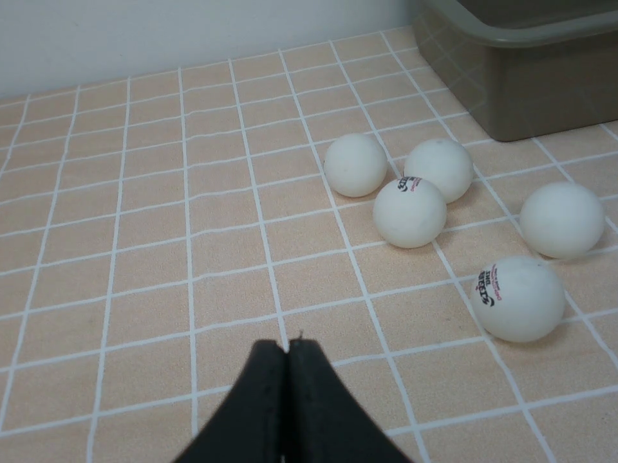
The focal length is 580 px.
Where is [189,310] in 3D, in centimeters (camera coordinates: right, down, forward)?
(-6.5, 4.3, 31.0)

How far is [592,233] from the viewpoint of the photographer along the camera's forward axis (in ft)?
0.964

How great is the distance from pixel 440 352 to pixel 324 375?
0.627 feet

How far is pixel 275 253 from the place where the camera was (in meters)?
0.339

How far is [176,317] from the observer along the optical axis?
1.008 feet

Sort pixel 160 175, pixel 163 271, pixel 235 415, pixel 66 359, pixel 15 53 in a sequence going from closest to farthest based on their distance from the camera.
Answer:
pixel 235 415
pixel 66 359
pixel 163 271
pixel 160 175
pixel 15 53

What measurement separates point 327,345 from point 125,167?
22.5cm

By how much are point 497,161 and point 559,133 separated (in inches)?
2.08

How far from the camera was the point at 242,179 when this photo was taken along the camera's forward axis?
1.309 ft

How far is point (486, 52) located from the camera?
13.33 inches

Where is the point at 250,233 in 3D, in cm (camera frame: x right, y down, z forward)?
(-3.6, 0.1, 35.4)

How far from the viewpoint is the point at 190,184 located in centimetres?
39.9

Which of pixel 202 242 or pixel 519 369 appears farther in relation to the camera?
pixel 202 242

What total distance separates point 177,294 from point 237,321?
4.3 cm

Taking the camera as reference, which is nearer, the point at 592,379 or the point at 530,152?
the point at 592,379

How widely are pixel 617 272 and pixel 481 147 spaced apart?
0.422ft

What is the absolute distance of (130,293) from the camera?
324 millimetres

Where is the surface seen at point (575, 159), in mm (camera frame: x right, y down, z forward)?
(167, -46, 379)

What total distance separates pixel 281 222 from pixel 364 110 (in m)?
0.139

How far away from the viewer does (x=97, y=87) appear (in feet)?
1.738

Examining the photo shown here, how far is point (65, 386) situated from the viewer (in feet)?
0.916

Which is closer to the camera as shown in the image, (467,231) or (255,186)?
(467,231)

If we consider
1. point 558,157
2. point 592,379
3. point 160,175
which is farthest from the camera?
point 160,175
